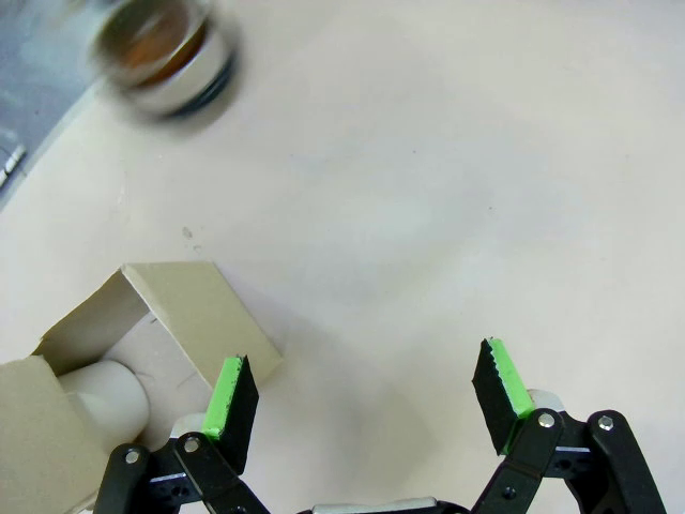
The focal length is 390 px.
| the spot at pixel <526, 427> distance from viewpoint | 3.4 inches |
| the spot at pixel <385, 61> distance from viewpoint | 9.6 inches |
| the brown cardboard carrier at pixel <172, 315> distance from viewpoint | 6.6 inches |
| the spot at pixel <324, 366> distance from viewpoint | 9.4 inches |
